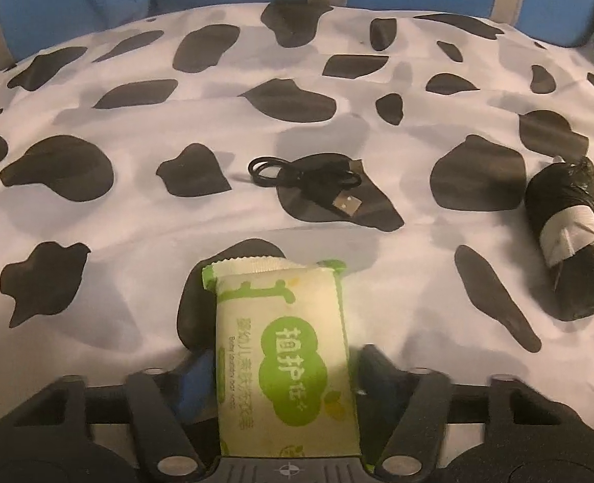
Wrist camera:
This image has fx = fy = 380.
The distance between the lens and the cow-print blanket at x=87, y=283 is 6.6 inches.
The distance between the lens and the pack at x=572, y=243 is 6.3 inches.
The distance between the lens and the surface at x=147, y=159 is 8.8 inches.
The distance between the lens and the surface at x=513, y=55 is 11.8 inches.
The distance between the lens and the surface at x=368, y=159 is 9.0 inches.
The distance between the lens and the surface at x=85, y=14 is 12.1 inches.
